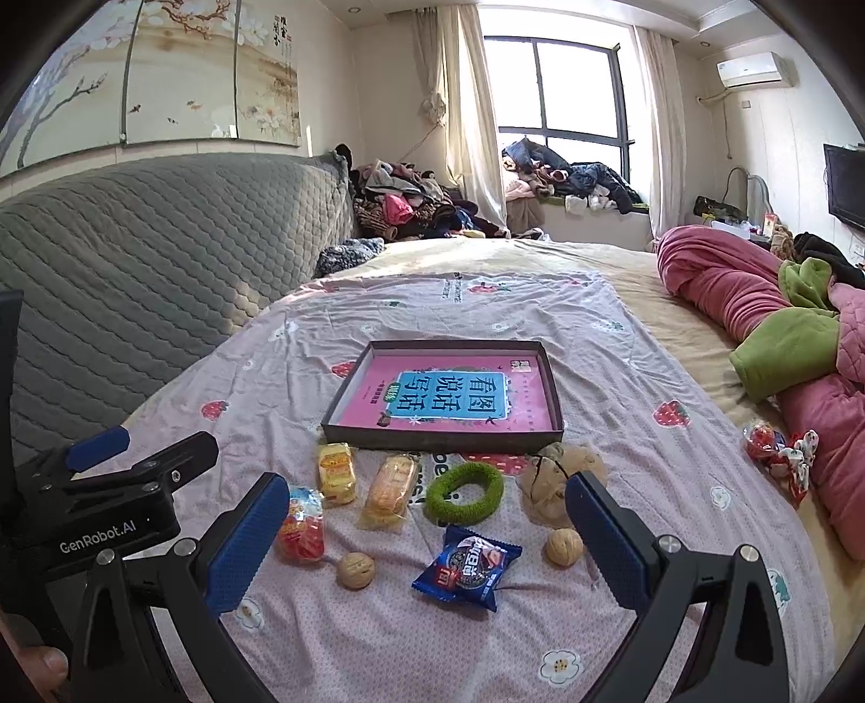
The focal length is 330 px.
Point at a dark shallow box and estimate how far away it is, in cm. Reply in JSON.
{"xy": [441, 438], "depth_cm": 38.8}
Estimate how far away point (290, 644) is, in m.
0.19
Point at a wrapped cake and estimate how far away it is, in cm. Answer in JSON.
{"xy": [390, 489], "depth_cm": 31.7}
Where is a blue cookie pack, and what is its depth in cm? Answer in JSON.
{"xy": [467, 565], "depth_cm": 23.4}
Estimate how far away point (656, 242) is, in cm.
217.3
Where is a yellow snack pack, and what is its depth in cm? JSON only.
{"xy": [335, 472], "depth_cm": 34.3}
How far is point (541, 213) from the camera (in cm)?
246.1
